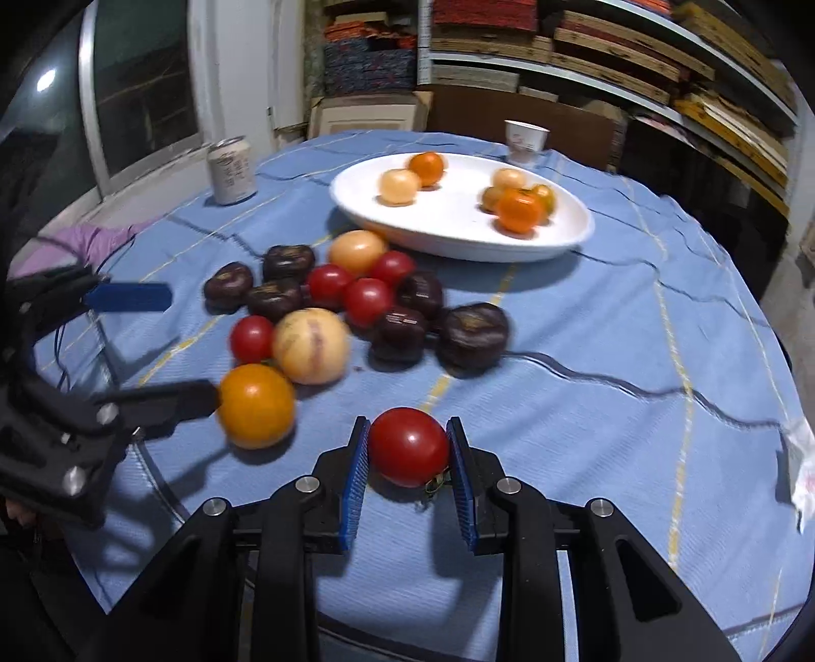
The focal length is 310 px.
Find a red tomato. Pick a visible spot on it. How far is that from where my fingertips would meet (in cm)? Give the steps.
Where the fingertips would meet: at (412, 433), depth ≈ 12.9 cm
Red tomato: at (409, 446), depth ≈ 10.2 cm
Forward = object depth - fingertip depth = 10.2 - 12.9 = -2.7 cm
Right of the fingertips ≈ -0.1 cm
Down from the fingertips ≈ -0.3 cm
Total distance = sqrt(forward^2 + right^2 + down^2) = sqrt((-2.7)^2 + (-0.1)^2 + (-0.3)^2) = 2.7 cm
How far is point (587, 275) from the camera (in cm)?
23.7
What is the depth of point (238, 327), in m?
0.153
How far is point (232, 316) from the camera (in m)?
0.193
